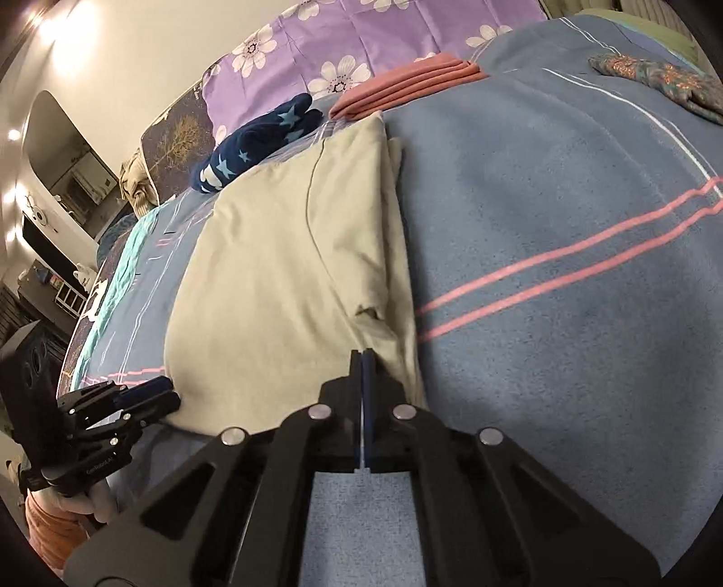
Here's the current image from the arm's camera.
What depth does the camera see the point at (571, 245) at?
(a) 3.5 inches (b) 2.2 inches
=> (a)
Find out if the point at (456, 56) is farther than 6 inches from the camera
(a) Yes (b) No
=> (a)
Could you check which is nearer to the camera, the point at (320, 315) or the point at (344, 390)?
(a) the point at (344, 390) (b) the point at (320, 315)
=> (a)
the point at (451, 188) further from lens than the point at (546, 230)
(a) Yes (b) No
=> (a)
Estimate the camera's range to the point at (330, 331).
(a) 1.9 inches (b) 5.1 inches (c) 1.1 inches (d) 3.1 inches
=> (b)
